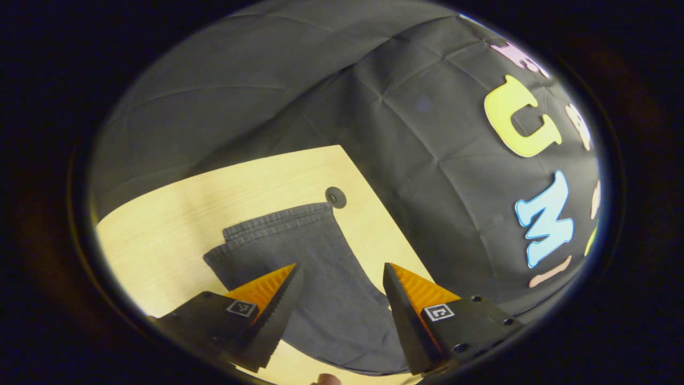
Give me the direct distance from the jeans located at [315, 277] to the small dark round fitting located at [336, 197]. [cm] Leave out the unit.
19.9
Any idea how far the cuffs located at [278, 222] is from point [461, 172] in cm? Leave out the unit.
56.8
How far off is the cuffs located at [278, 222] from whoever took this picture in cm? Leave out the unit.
26.8
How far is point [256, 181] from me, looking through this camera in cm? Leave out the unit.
28.5
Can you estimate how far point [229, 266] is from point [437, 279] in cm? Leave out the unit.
80.1
